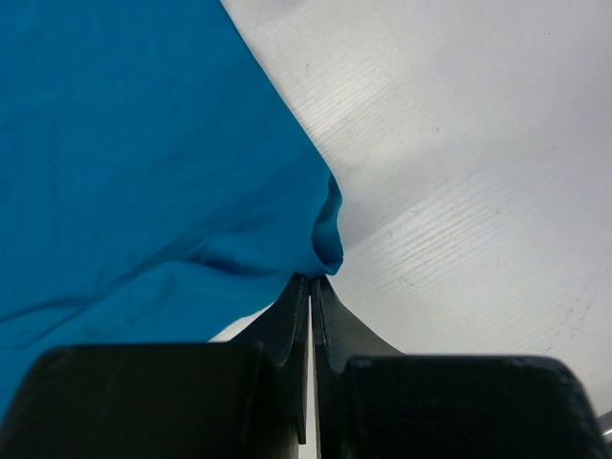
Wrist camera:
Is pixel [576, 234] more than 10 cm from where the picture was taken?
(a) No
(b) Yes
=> b
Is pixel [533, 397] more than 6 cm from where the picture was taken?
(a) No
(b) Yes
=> a
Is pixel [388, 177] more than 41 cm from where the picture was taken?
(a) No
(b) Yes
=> a
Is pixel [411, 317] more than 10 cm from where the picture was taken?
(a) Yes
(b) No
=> a
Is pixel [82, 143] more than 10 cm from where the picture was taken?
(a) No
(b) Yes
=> b
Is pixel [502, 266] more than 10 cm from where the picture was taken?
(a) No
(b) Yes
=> b
